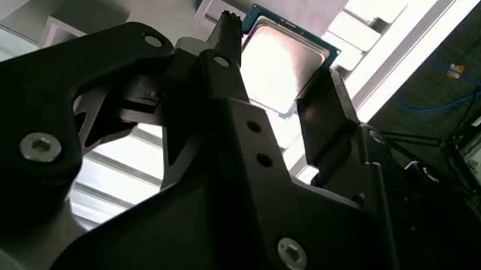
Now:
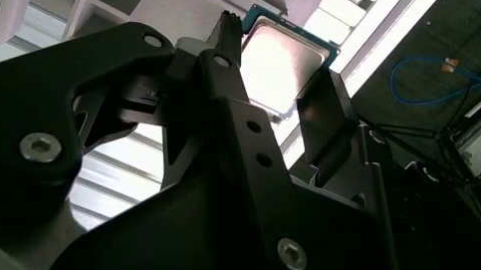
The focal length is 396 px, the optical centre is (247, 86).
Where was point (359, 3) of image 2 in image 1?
[372, 25]
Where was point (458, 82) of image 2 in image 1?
[464, 88]
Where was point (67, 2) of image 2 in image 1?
[38, 23]
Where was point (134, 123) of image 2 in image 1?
on the gripper
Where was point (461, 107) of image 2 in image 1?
[467, 114]
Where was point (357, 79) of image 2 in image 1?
[369, 108]
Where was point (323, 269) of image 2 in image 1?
on the gripper
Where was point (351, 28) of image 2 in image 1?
[363, 53]
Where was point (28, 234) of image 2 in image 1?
on the gripper
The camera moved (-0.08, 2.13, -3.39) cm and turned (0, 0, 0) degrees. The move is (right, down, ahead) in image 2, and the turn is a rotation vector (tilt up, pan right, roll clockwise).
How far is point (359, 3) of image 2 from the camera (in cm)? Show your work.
In image 1: (372, 25)
Lens distortion: small
Without the rotation = (372, 25) rotated by (0, 0, 0) degrees = (372, 25)
Parallax in y = 25 - 3 = 22 px
Pixels from centre = 25 - 86 = -61 px
Depth = (focal length × move down - pixels from centre × move ahead) / parallax = (396 × 2.13 - (-61) × (-3.39)) / 22 = (843.48 - 206.79) / 22 = 636.69 / 22 = 28.9 cm
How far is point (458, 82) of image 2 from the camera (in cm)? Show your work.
In image 1: (464, 88)
Lens distortion: small
Without the rotation = (464, 88) rotated by (0, 0, 0) degrees = (464, 88)
Parallax in x = 464 - 458 = 6 px, too small to triangulate
Depth ≈ 130.9 cm
